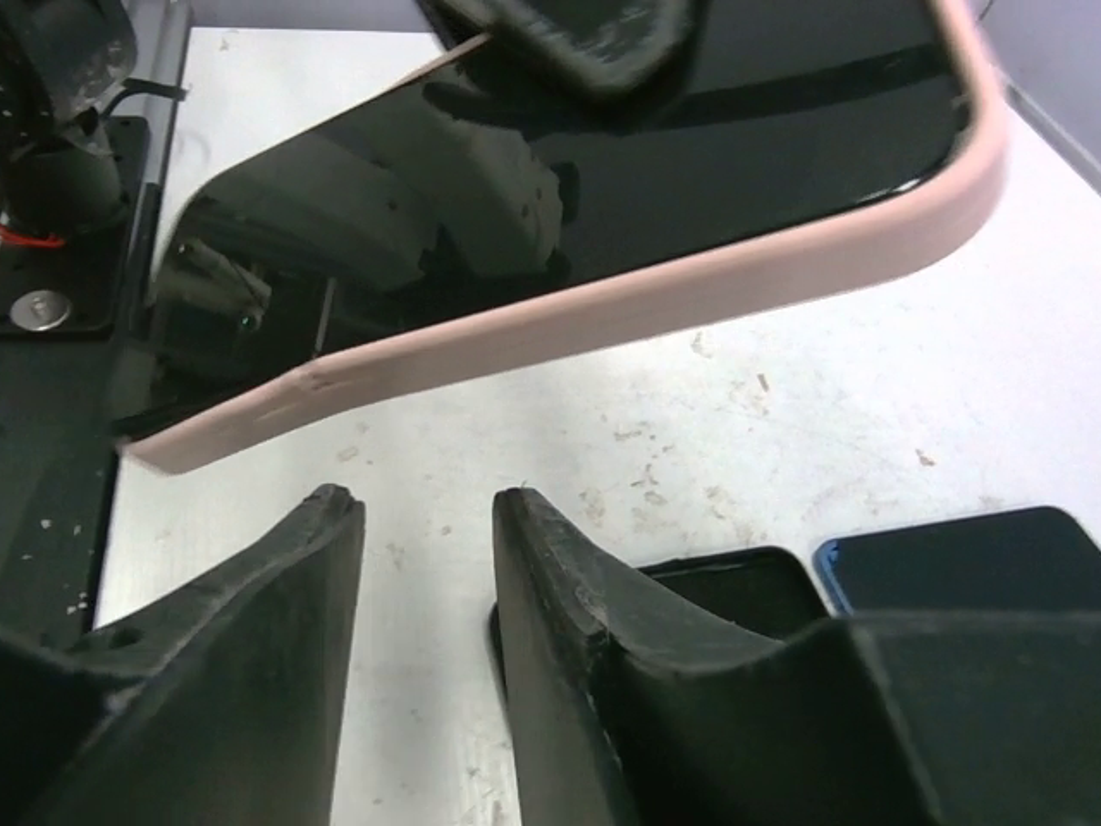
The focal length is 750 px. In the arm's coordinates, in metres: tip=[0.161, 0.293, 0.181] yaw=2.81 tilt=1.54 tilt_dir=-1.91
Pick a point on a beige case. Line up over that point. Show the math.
Beige case: pixel (854, 250)
Spot straight below the gripper: (425, 503)
Error right in the image ≈ 0.044 m
Error up in the image ≈ -0.013 m (as if seen from straight overhead; perspective puts the point's pixel above the landing spot)
Image right, in the arm's axes = (cos(yaw), sin(yaw)) = (cos(2.81), sin(2.81)) = (-0.946, 0.326)
Image up, in the arm's axes = (-sin(yaw), cos(yaw)) = (-0.326, -0.946)
Move = error right × image right + error up × image up = 0.044 × (-0.946, 0.326) + (-0.013) × (-0.326, -0.946) = (-0.037, 0.027) m
New position = tip + move = (0.161, 0.293) + (-0.037, 0.027) = (0.124, 0.320) m
Length of the move = √((-0.037)² + 0.027²) = 0.046 m
Already lined up (within 0.02 m)? 0.046 ≥ 0.02, so no
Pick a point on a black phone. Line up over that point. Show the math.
Black phone: pixel (1015, 560)
Spot straight below the gripper: (425, 503)
Error right in the image ≈ 0.299 m
Error up in the image ≈ 0.086 m (as if seen from straight overhead; perspective puts the point's pixel below the landing spot)
Image right, in the arm's axes = (cos(yaw), sin(yaw)) = (cos(2.81), sin(2.81)) = (-0.946, 0.326)
Image up, in the arm's axes = (-sin(yaw), cos(yaw)) = (-0.326, -0.946)
Move = error right × image right + error up × image up = 0.299 × (-0.946, 0.326) + 0.086 × (-0.326, -0.946) = (-0.311, 0.016) m
New position = tip + move = (0.161, 0.293) + (-0.311, 0.016) = (-0.150, 0.309) m
Length of the move = √((-0.311)² + 0.016²) = 0.311 m
Already lined up (within 0.02 m)? 0.311 ≥ 0.02, so no
